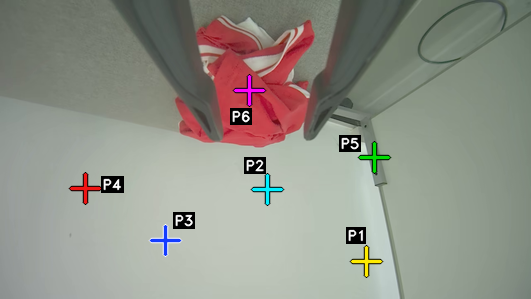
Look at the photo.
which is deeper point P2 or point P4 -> Point P2.
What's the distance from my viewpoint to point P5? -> 815 millimeters.
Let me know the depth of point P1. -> 745 millimeters.
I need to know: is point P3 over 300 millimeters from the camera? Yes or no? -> Yes.
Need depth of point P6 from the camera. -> 213 millimeters.
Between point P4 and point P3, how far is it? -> 246 millimeters.
